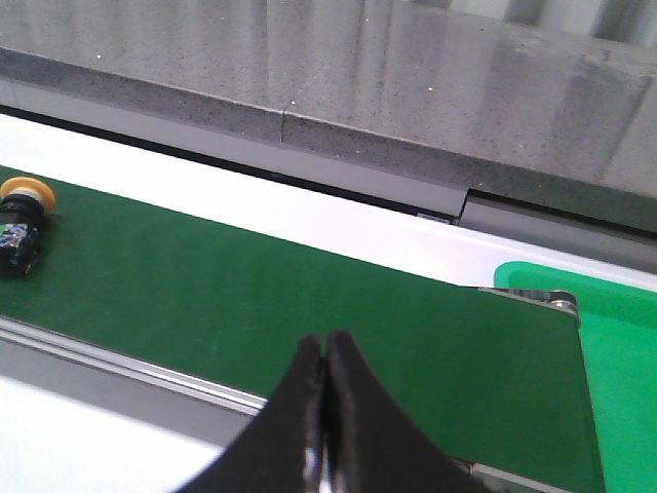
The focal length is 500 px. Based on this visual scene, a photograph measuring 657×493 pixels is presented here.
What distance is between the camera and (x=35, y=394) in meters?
0.361

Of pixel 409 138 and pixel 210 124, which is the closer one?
pixel 409 138

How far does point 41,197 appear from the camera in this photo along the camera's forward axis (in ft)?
1.325

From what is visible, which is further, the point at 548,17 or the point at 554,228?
the point at 548,17

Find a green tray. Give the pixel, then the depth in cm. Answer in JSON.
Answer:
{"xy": [615, 339], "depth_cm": 47.0}

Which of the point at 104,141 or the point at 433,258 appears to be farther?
the point at 104,141

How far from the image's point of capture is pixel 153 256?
0.393 meters

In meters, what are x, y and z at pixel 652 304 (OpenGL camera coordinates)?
(0.306, -0.065, -0.477)

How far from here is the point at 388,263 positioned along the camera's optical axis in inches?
20.51

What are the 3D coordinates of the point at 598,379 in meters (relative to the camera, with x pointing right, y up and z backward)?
(0.232, -0.123, -0.432)

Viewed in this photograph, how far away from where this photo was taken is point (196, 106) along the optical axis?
57.8 centimetres

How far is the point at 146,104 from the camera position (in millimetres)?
594

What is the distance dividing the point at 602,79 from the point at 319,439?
33.39 inches

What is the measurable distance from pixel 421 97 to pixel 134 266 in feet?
1.359

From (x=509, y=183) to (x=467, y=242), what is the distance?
0.078 metres

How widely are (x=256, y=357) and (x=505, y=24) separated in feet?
2.867

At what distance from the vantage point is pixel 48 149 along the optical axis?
23.89 inches

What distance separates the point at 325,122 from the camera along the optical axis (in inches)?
21.64
